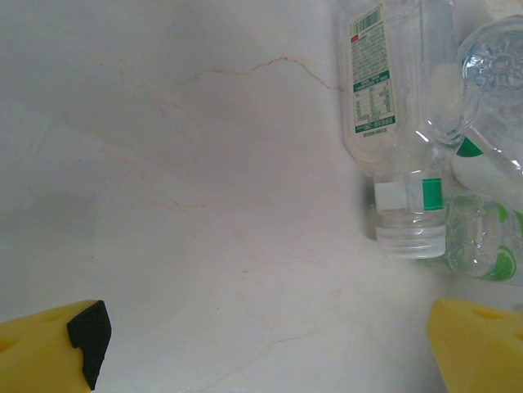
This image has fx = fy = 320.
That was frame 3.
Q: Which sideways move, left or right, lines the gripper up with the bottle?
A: right
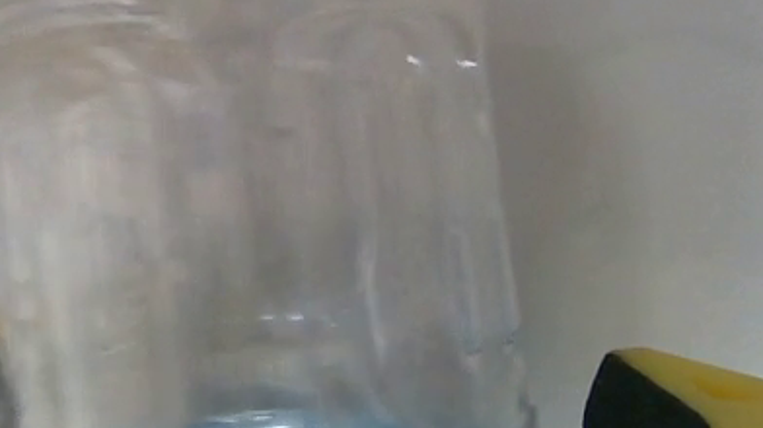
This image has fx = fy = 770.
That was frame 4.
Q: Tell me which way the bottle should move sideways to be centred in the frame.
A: right
